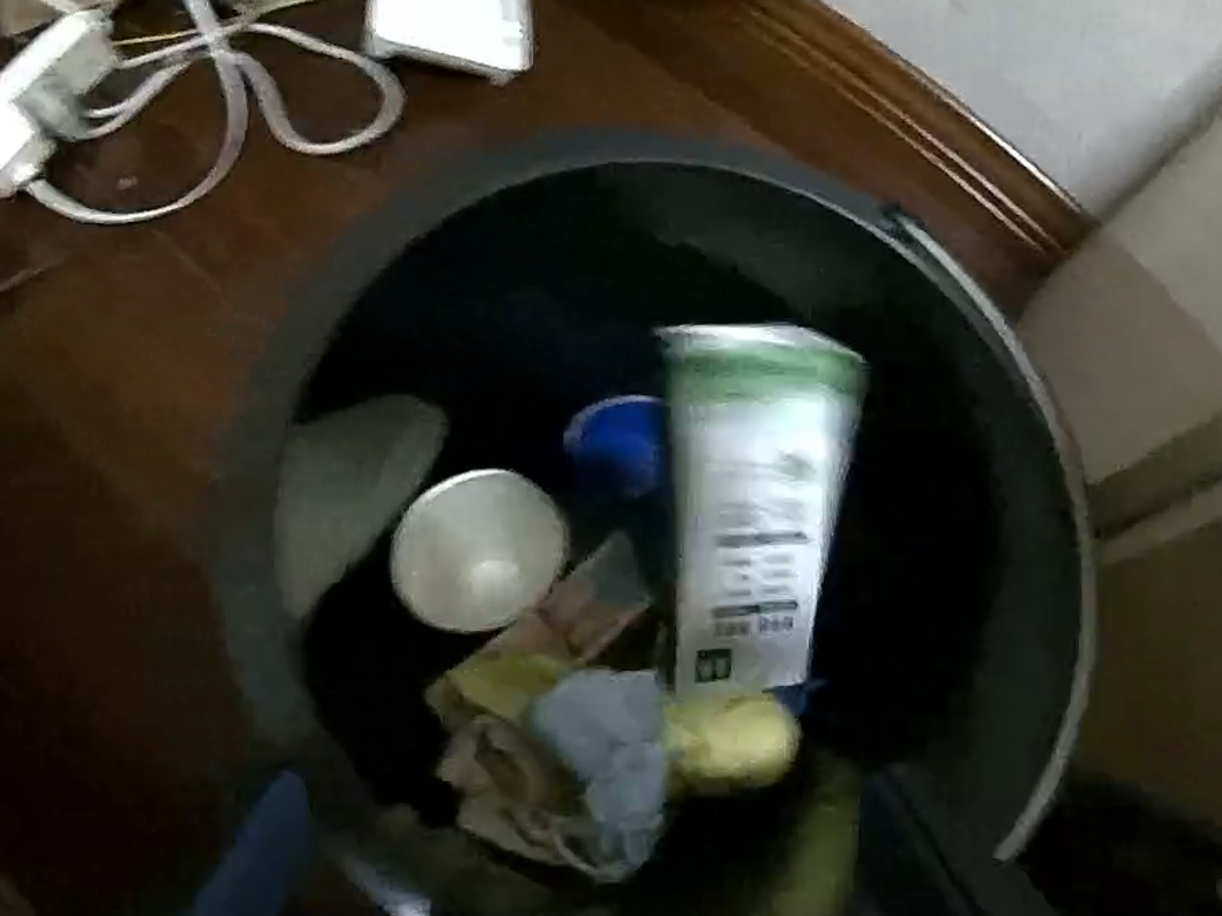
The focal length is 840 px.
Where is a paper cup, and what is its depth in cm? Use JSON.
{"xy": [481, 551], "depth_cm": 35.1}
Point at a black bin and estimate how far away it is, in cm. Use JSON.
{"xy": [1025, 393], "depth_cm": 23.0}
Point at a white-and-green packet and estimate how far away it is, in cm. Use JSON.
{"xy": [757, 510], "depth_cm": 27.6}
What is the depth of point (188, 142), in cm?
48.2
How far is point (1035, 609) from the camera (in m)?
0.231
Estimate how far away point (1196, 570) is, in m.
0.233
